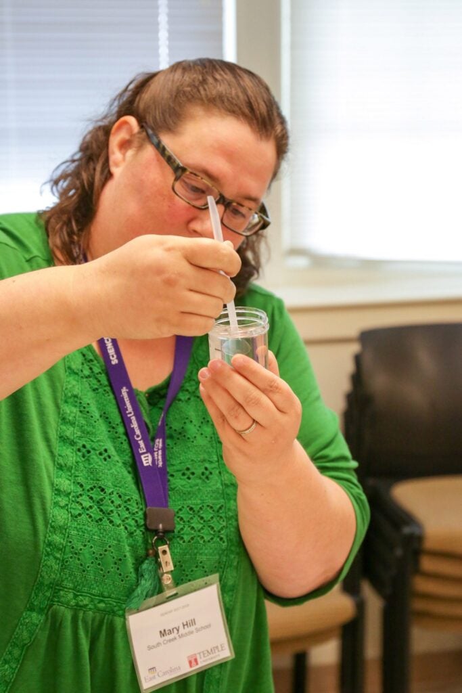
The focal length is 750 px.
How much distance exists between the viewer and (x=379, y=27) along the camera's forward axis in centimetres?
256

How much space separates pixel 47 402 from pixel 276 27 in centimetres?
177

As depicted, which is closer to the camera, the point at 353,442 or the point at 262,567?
the point at 262,567

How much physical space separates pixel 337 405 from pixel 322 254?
55 centimetres

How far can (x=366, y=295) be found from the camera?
8.61ft

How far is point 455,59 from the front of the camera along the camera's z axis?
263 cm

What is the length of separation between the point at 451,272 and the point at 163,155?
5.97ft

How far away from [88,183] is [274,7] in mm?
1359

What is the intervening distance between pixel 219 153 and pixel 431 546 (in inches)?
52.8

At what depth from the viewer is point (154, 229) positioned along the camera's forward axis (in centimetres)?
127

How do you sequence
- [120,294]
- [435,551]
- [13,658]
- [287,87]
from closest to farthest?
1. [120,294]
2. [13,658]
3. [435,551]
4. [287,87]

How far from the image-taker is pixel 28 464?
3.67 ft

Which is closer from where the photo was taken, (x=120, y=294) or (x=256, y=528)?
(x=120, y=294)

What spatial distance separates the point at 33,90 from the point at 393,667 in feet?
6.83

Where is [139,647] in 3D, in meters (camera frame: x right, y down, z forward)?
(-0.14, 0.46, 1.15)

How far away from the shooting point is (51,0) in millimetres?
2318

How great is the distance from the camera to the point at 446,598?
2.14 meters

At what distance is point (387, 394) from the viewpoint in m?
2.35

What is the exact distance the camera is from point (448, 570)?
2102mm

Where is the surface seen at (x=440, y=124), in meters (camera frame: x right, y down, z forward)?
(0.75, -0.79, 2.67)

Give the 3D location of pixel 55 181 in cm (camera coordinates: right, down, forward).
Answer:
(-36, -34, 151)

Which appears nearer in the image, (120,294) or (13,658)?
(120,294)

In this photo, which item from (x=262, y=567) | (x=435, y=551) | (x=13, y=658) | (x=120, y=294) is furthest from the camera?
(x=435, y=551)
